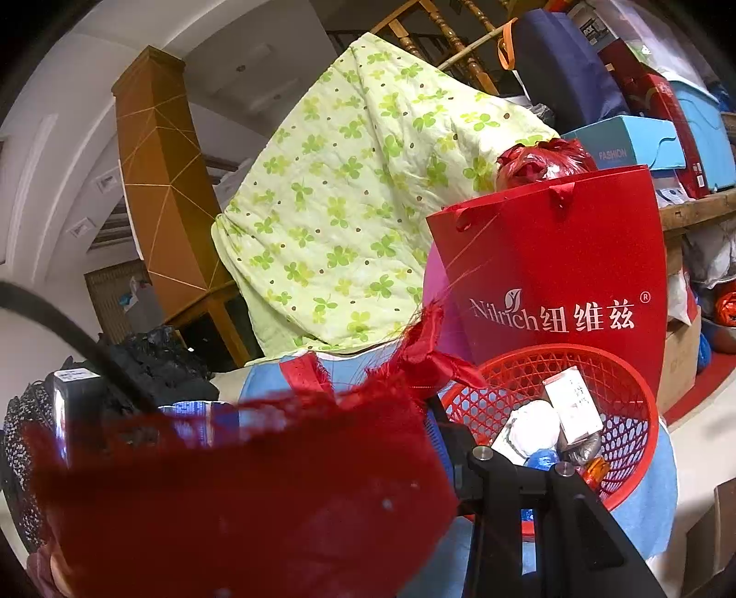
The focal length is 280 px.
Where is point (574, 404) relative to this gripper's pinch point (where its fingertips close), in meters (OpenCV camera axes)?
(0.213, 0.049, 0.105)

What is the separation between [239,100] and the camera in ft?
6.87

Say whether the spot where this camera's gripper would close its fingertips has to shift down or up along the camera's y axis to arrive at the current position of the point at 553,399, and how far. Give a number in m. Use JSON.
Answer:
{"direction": "down", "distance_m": 0.045}

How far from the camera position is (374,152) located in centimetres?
102.5

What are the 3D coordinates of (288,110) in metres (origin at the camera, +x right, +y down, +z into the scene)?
(-1.087, -2.756, 2.762)

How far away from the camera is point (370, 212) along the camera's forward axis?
3.603 ft

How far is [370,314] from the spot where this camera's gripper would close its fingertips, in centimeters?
94.6

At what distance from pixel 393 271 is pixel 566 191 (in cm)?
91.8

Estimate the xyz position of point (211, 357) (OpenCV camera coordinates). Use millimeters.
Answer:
(-789, 164, 1218)

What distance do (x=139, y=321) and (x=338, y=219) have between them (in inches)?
162.04

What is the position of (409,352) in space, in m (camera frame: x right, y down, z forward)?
(0.013, 0.011, 0.102)

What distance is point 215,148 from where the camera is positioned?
105.63 inches

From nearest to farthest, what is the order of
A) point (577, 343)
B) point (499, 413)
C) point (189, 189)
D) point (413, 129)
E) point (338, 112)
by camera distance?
point (577, 343)
point (499, 413)
point (413, 129)
point (338, 112)
point (189, 189)

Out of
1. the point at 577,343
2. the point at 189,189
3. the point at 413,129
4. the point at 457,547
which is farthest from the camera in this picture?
the point at 189,189

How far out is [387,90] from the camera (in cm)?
81.3

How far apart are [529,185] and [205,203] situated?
148.6cm

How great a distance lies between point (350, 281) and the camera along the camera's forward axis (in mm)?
1155

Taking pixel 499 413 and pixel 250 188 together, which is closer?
pixel 499 413

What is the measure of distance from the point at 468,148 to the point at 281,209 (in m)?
0.88

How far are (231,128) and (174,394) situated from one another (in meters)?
3.25

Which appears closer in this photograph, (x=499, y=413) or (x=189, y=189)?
(x=499, y=413)

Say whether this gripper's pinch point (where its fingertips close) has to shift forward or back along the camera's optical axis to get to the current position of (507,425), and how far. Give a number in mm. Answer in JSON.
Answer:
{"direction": "forward", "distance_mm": 161}

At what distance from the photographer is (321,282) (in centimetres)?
117.5

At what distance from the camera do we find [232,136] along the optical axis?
103.42 inches

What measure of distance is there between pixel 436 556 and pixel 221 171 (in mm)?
4661

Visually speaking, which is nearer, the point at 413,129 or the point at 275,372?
the point at 413,129

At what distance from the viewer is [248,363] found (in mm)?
1146
